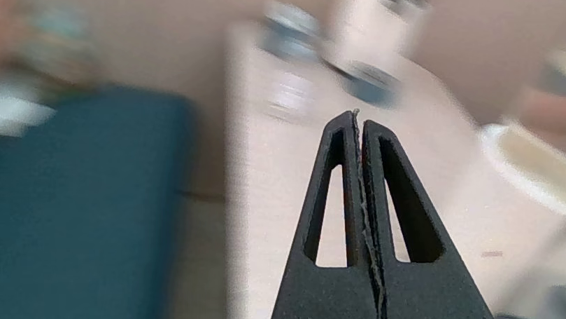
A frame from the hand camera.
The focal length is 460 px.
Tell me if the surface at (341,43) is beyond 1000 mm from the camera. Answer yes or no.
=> Yes
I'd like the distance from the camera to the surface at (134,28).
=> Roughly 1396 mm from the viewpoint.
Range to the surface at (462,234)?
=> Roughly 629 mm.
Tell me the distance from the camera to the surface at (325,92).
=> Depth: 1157 mm.
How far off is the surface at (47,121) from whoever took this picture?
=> Depth: 1268 mm.
